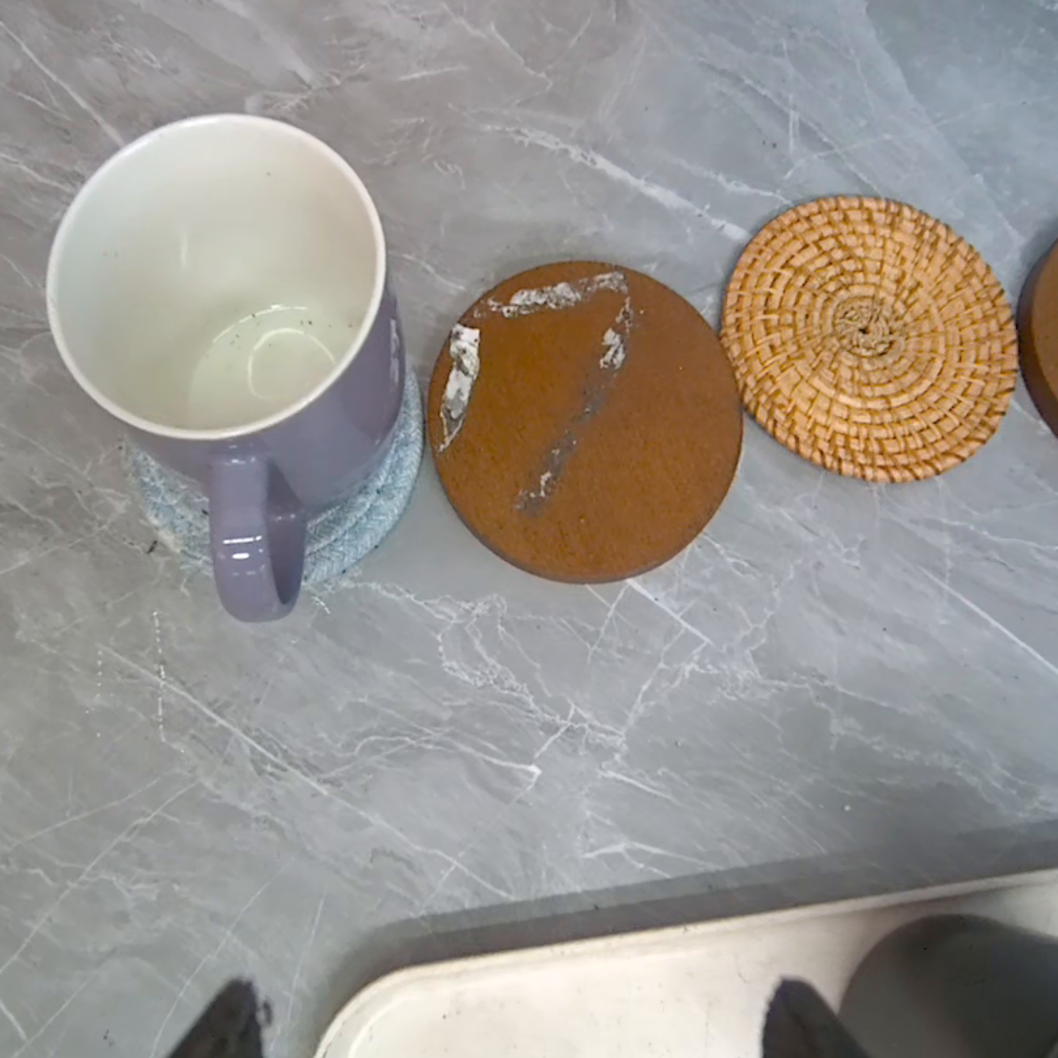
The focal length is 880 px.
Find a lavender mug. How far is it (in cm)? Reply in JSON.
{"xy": [220, 263], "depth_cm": 28.0}
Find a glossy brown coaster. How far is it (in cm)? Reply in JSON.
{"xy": [577, 394], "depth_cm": 30.5}
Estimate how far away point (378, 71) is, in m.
0.354
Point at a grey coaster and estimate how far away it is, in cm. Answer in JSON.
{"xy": [341, 530], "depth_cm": 29.7}
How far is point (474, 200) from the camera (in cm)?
33.9
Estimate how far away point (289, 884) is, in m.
0.274
